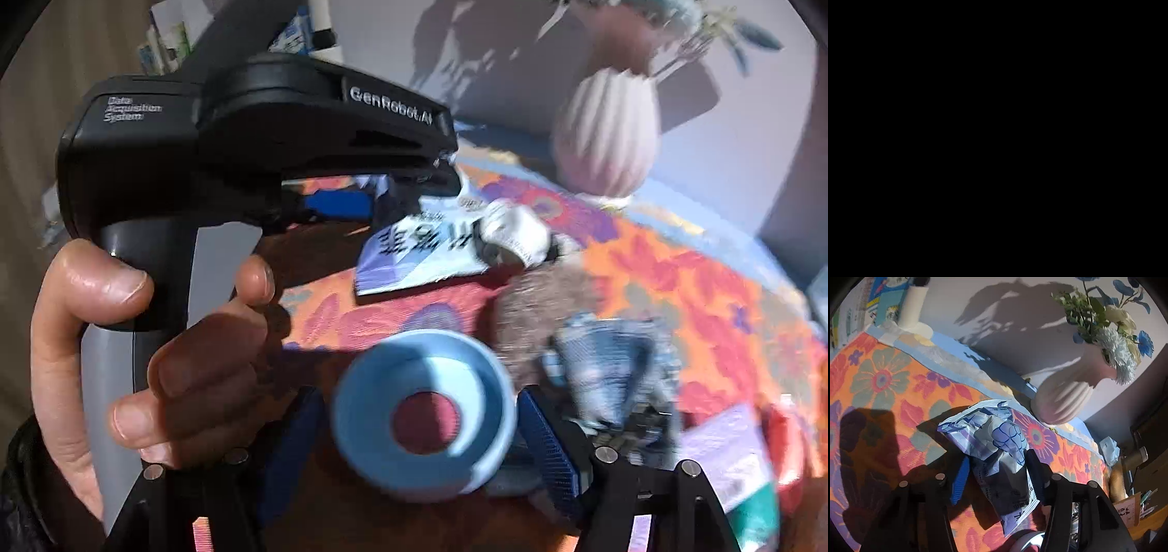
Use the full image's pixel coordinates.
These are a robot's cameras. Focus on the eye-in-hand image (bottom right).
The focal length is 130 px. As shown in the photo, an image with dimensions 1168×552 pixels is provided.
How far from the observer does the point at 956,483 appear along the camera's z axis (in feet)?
0.238

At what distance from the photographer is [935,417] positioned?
0.130 metres

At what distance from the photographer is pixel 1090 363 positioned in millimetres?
150

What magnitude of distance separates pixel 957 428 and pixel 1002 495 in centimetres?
6.7

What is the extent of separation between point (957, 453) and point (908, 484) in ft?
0.215

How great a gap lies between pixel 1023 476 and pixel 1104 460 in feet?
1.433

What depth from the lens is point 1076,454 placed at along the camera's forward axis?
0.241m

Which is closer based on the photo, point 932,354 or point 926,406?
point 926,406

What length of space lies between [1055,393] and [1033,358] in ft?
0.457

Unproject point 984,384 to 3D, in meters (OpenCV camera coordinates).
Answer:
(-0.021, -0.056, 0.211)

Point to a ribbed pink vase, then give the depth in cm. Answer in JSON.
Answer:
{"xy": [1064, 395], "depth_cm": 18.3}

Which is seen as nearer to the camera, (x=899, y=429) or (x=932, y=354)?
(x=899, y=429)

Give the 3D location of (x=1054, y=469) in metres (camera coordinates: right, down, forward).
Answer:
(0.092, 0.082, 0.183)

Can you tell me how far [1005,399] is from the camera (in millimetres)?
219

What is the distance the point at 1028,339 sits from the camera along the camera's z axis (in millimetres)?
249

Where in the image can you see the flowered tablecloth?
[885, 382]

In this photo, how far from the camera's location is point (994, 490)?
98mm

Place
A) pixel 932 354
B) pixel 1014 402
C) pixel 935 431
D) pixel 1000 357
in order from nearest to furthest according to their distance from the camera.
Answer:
pixel 935 431 → pixel 932 354 → pixel 1014 402 → pixel 1000 357

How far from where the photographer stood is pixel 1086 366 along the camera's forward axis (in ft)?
0.527

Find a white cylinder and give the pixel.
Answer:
(913, 306)
